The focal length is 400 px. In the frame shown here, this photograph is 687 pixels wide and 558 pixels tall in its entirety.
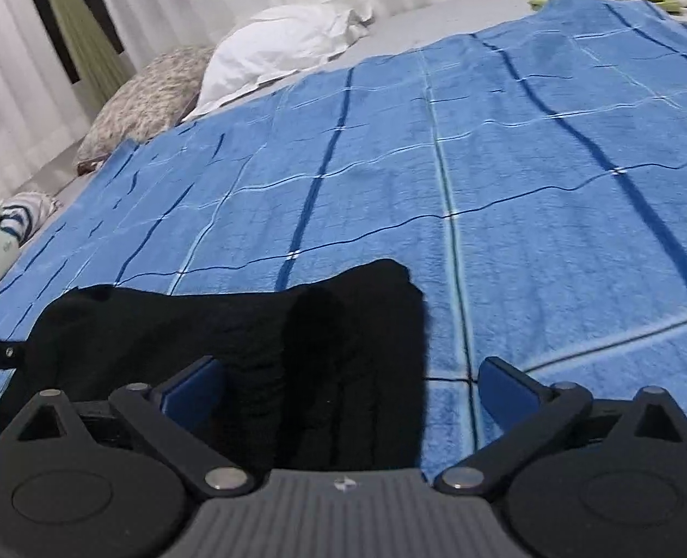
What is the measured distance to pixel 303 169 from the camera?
1.214ft

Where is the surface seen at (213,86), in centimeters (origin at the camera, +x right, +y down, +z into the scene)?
(-35.7, -52.3, 98.7)

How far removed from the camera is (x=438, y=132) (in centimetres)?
32.4

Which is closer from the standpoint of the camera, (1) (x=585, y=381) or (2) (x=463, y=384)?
(1) (x=585, y=381)

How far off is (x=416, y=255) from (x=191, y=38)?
1766 mm

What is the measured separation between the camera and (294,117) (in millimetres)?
502

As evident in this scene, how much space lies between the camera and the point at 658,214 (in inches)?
6.10

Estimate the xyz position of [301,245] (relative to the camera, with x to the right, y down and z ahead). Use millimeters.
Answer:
(-28, -22, 270)

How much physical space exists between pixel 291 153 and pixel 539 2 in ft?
2.031

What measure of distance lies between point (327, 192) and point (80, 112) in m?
1.834

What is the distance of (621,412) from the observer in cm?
7.1

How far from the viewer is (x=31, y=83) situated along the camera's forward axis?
4.019ft

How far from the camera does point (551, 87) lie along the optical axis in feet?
1.043

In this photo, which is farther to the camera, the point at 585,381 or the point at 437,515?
the point at 585,381

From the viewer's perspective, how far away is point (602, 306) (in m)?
0.139

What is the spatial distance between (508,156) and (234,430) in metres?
0.234

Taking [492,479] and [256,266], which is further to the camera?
[256,266]

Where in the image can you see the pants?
(297, 330)
